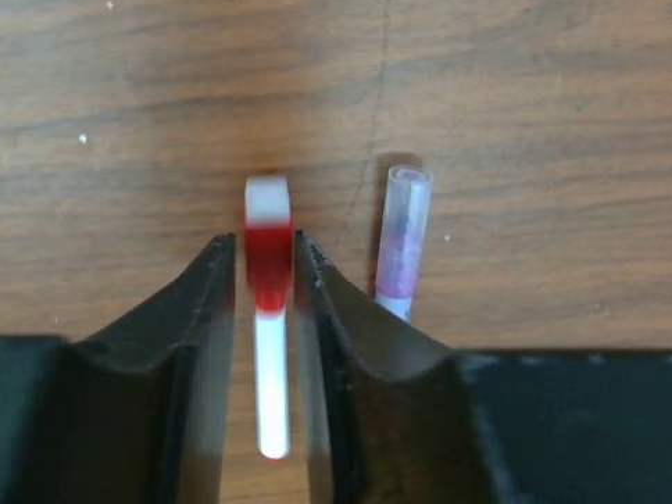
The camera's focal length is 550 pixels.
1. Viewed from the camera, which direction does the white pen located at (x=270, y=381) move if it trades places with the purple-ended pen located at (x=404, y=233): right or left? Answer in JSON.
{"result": "right"}
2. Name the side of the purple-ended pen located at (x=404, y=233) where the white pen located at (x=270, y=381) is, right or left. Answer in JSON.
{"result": "left"}
